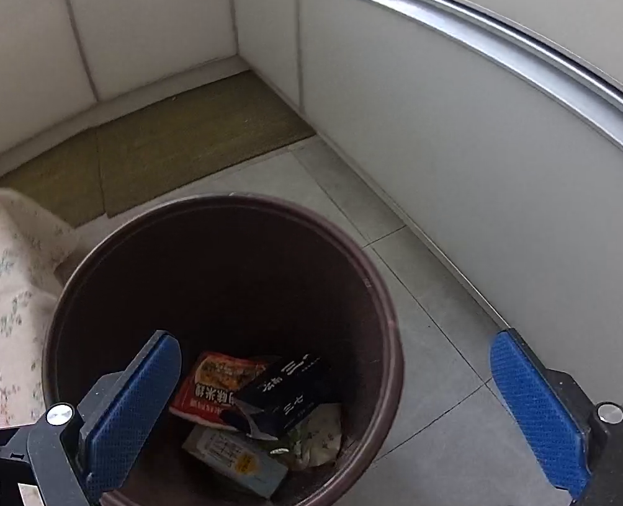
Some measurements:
At which pixel can you see a brown round bin, and how far away, in mm? [388, 320], 238 millimeters
distance from camera to the dark blue box? Roughly is fine. 390 millimeters
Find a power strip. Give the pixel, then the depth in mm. Not in this picture
Locate a red packet and estimate the distance from the camera (mm). [214, 382], 402 millimeters
